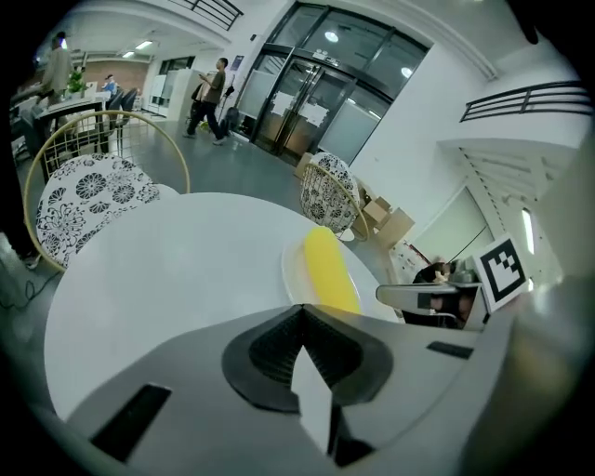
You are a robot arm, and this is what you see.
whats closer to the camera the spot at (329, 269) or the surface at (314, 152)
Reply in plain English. That's the spot at (329, 269).
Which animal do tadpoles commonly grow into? Tadpoles grow into frogs or toads.
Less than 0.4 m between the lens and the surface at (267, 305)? yes
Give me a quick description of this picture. A fisheye wrist view shows a gripper over a round white table with a long yellow object on a plate, with patterned chairs, glass doors and a few people in an office-like space behind.
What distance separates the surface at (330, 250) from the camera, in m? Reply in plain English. Roughly 0.201 m from the viewpoint.
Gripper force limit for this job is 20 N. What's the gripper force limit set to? The gripper force limit is 20 N.
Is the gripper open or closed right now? The gripper looks closed or nearly closed, with its dark fingers meeting at the tip.
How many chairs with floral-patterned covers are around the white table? There are two floral-patterned chairs by the table.
